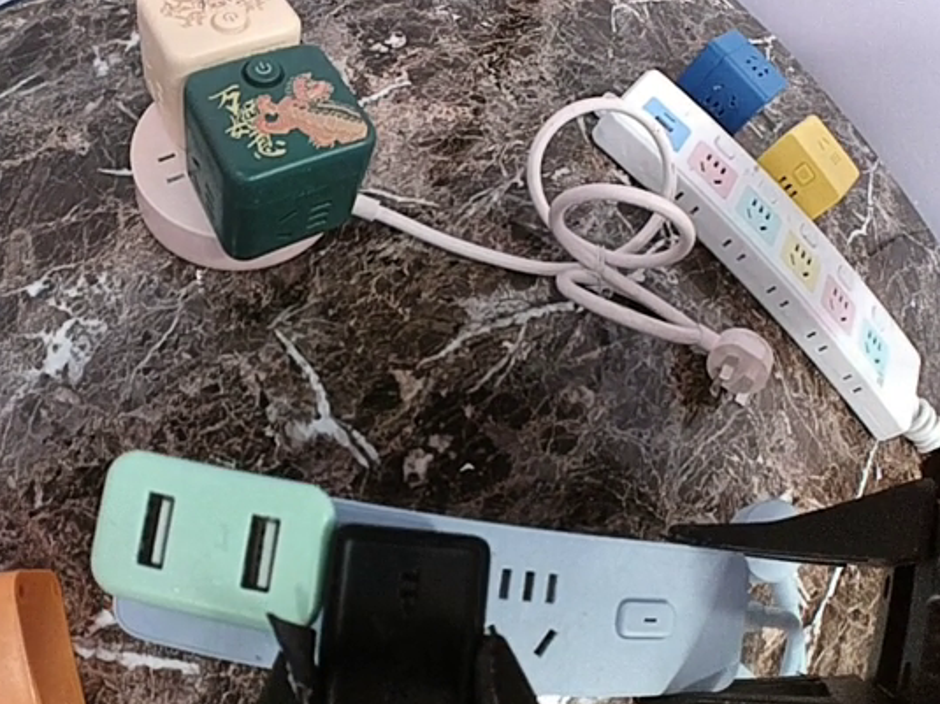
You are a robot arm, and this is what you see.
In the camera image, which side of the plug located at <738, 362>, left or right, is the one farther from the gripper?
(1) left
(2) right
2
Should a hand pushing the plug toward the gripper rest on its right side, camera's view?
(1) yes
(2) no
1
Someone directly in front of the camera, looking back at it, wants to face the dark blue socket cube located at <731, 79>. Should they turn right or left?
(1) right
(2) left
2
